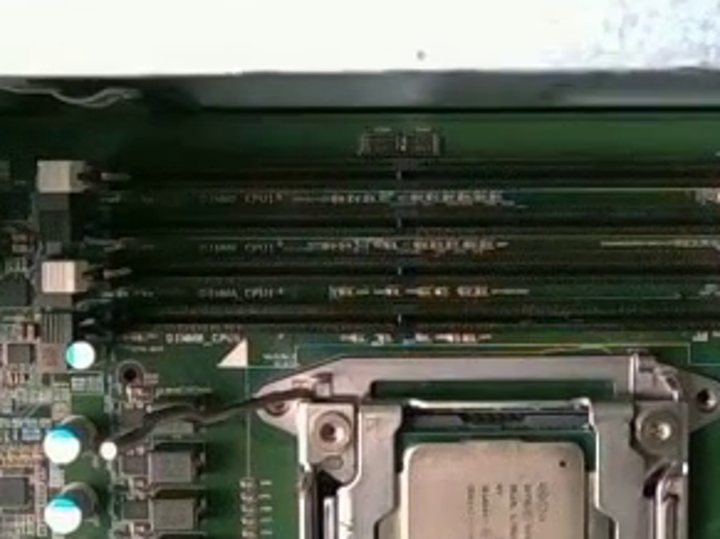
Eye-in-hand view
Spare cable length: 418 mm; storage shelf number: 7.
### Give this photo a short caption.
Motherboard with processor and memory slots

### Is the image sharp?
No, it's somewhat blurry.

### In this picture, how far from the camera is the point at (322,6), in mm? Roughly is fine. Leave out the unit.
63

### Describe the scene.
A green circuit board is seen from above, with a processor held in a metal socket frame at the lower right. Several long dark memory slots run across the board above it, with two pale latches at their left ends. A bright white area fills the top of the view, and small electronic components sit along the left side.

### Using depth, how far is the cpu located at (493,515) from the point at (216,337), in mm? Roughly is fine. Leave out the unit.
71

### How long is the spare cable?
418 mm

